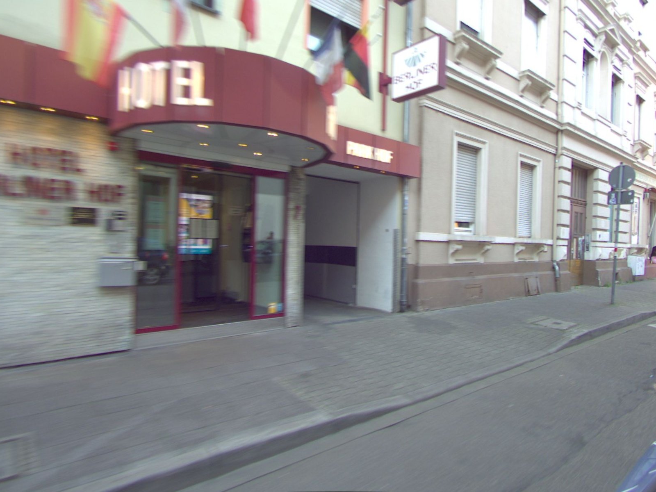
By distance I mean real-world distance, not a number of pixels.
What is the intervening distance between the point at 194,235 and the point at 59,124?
251 cm

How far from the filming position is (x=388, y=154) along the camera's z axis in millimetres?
7131

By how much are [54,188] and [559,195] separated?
1215cm

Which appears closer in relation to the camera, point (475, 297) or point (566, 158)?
point (475, 297)

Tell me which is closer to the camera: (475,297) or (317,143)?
(317,143)

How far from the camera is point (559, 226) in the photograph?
11728 mm

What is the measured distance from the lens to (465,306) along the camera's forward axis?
832 centimetres

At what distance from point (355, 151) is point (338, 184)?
2491 millimetres

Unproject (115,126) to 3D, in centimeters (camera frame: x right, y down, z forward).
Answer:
(-233, -126, 453)

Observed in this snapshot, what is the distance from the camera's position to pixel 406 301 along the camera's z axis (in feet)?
25.1

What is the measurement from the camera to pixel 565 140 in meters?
11.6

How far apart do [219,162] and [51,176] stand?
6.15ft

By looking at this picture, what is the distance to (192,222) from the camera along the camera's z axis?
648 cm

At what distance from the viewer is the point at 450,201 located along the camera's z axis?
8.56m

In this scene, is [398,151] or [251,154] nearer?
[251,154]

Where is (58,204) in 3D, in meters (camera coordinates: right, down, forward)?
(-2.83, -0.42, 4.36)

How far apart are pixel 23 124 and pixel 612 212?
1712 centimetres

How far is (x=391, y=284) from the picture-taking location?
787 centimetres

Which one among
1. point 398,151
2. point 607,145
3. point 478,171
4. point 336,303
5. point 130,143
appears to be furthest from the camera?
point 607,145

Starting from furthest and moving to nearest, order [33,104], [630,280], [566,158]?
[630,280] → [566,158] → [33,104]

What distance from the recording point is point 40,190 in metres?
4.25

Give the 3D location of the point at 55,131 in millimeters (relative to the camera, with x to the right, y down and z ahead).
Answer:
(-2850, -1156, 4342)

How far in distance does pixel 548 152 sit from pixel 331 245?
275 inches
